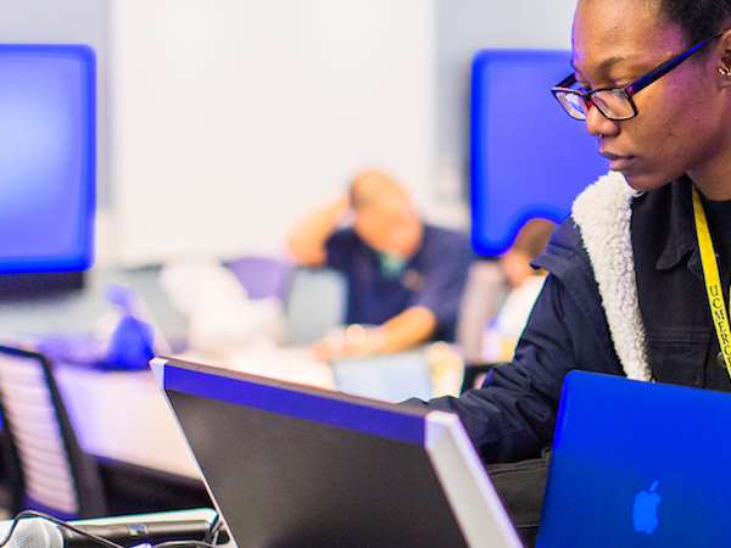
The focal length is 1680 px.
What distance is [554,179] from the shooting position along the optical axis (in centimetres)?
715

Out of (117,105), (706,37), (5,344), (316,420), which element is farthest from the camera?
(117,105)

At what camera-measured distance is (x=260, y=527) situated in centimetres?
157

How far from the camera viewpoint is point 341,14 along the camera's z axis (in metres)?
6.86

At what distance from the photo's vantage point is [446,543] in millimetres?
1307

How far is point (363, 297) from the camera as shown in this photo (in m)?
6.49

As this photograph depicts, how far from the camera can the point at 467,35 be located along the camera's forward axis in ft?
23.3

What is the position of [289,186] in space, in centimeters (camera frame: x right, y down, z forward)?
(-30, -35, 679)

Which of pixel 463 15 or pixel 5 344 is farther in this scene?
pixel 463 15

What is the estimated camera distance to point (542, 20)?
733 cm

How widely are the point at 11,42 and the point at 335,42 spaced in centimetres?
130

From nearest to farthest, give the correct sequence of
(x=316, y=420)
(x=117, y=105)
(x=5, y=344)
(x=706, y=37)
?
(x=316, y=420), (x=706, y=37), (x=5, y=344), (x=117, y=105)

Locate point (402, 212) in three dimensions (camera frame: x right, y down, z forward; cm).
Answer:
(14, -23, 618)

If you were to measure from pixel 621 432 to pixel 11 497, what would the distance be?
3.05 metres

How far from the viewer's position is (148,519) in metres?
2.00

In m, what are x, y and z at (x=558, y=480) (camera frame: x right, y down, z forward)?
(0.18, 0.19, 1.54)

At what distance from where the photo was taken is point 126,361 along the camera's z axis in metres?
5.02

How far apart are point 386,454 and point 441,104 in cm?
587

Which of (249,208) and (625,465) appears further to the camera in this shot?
(249,208)

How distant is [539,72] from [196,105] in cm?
152

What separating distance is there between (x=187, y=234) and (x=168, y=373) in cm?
507

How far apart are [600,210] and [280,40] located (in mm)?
4936
